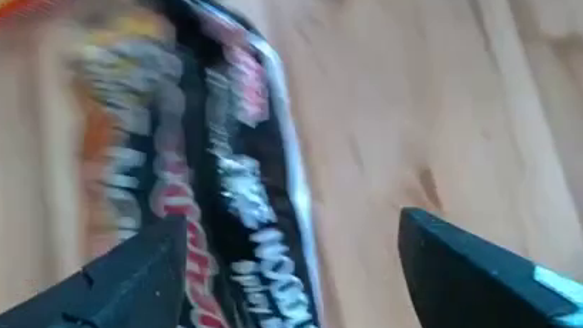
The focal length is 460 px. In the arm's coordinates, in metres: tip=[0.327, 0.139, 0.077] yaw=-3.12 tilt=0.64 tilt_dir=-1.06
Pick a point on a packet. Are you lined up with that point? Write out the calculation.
Packet: at (244, 250)
Spot straight below the gripper: (308, 227)
Error right in the picture ≈ -0.013 m
Error up in the picture ≈ -0.006 m
Picture right, in the arm's axes = (cos(yaw), sin(yaw)) = (cos(-3.12), sin(-3.12)) = (-1.000, -0.022)
Picture up, in the arm's axes = (-sin(yaw), cos(yaw)) = (0.022, -1.000)
Move = error right · picture right + error up · picture up = -0.013 · (-1.000, -0.022) + (-0.006) · (0.022, -1.000) = (0.013, 0.006) m
New position = tip + move = (0.327, 0.139) + (0.013, 0.006) = (0.340, 0.145) m
Distance to move = √(0.013² + 0.006²) = 0.014 m
Lined up (within 0.02 m)? 0.014 < 0.02, so yes
